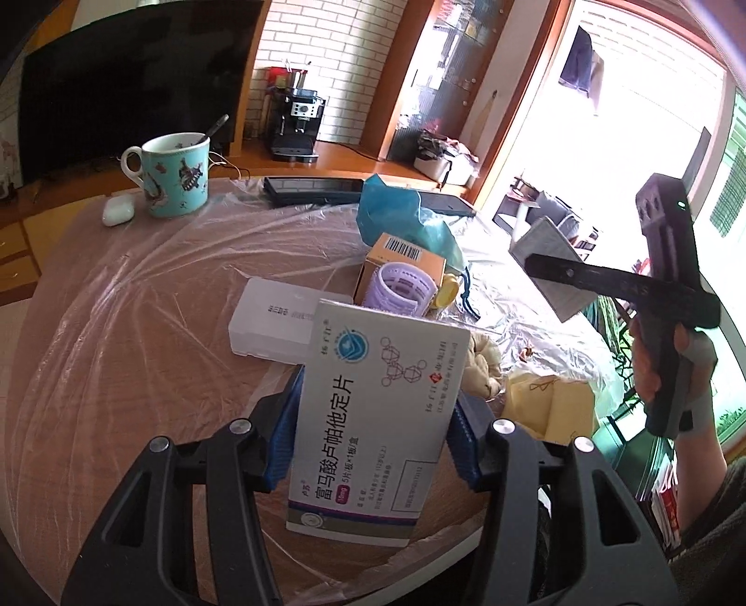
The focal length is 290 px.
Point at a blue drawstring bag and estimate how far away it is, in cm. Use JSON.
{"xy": [401, 215], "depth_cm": 25.8}
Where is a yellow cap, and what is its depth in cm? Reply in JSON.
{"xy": [450, 292], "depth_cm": 26.4}
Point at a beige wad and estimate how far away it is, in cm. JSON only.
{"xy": [485, 364], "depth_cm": 19.3}
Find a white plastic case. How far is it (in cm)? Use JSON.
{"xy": [275, 327], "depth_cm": 17.7}
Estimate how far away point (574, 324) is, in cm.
34.5
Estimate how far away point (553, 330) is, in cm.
31.4
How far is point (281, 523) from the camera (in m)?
0.113
